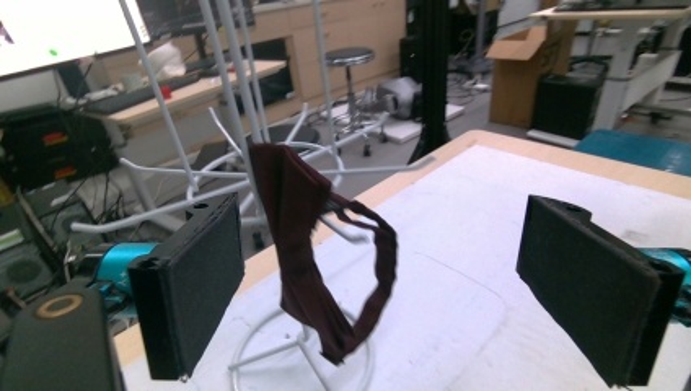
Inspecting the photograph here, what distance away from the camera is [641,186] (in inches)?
21.44

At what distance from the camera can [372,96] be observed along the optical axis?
3.052 m

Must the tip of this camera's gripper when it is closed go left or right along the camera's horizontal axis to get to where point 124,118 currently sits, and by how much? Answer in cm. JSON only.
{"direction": "left", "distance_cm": 75.3}

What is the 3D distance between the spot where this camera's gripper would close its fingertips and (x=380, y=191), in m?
0.499

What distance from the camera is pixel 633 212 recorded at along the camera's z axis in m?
0.477

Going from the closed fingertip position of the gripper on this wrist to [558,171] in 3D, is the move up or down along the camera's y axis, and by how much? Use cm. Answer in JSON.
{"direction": "up", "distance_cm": 4.5}

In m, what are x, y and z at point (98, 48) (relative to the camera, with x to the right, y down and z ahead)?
(-0.974, -0.582, 1.388)

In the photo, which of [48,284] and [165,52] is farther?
[165,52]

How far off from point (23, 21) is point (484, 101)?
291.7 centimetres

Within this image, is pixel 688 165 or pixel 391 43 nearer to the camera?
pixel 688 165

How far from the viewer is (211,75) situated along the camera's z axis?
1.640m

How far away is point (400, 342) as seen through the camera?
0.346 m

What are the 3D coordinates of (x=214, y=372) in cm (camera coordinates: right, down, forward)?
(-12.5, 17.2, 33.9)

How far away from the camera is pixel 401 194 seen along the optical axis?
576 mm

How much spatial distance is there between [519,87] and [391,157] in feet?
3.154

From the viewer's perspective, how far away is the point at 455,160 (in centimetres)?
66.2

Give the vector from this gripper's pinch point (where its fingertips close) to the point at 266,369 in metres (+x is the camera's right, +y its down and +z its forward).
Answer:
(-0.085, 0.161, 0.225)

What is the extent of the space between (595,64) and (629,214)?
388.2 centimetres

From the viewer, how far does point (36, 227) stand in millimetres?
1272

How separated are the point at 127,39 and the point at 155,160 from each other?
1.807 feet

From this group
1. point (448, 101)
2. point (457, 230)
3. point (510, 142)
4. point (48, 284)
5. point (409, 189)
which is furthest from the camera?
point (448, 101)

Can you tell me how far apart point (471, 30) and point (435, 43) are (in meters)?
3.234

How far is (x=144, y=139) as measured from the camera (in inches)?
65.26

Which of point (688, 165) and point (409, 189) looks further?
point (688, 165)

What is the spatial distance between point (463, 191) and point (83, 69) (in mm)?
1623

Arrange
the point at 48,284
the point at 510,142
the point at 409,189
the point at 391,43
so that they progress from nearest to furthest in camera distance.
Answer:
1. the point at 409,189
2. the point at 510,142
3. the point at 48,284
4. the point at 391,43

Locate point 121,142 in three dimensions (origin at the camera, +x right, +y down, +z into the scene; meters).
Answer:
(-0.986, -0.230, 1.553)
